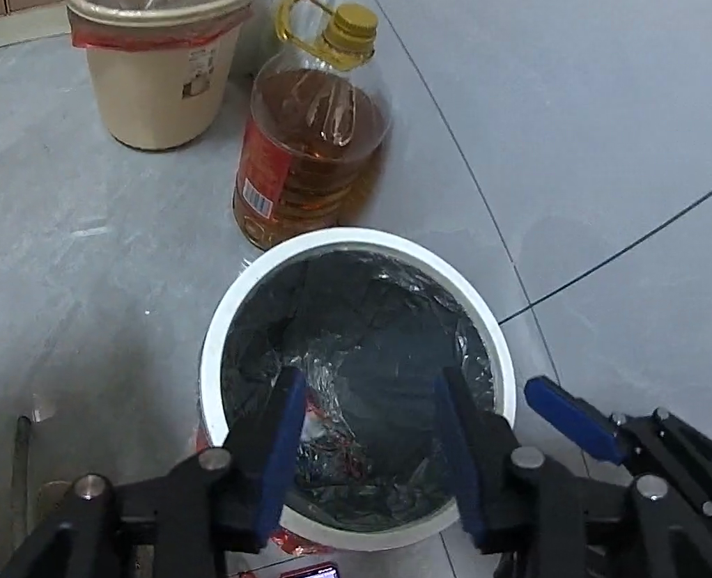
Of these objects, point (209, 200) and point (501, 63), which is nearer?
point (501, 63)

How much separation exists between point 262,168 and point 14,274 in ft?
1.306

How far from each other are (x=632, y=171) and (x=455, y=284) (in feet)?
0.586

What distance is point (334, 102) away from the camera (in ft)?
1.358

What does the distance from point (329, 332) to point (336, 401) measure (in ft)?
0.278

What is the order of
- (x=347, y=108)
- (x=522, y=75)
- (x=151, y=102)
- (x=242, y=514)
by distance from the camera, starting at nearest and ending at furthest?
(x=242, y=514), (x=522, y=75), (x=347, y=108), (x=151, y=102)

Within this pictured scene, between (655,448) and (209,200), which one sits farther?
(209,200)

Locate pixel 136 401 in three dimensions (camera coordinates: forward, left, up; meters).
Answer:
(0.473, 0.274, -0.143)

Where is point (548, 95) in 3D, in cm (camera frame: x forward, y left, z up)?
(27.0, -14.2, 14.2)

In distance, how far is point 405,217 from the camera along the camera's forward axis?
19.12 inches

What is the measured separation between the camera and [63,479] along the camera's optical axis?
1.310 feet

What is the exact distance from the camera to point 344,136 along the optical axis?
433 mm

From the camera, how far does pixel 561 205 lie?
284mm

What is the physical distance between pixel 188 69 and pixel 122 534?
1.779ft

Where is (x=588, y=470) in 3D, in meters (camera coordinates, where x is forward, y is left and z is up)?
(0.292, -0.189, -0.152)

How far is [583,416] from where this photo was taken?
16.4cm

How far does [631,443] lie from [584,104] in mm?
219

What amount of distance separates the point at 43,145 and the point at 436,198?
62.7 cm

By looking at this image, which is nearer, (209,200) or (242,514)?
(242,514)

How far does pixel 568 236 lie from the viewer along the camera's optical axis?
0.931 ft

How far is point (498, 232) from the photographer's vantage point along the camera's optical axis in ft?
1.156

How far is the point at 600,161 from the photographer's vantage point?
0.245m

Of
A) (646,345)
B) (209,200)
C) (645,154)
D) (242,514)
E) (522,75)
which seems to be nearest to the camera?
(242,514)
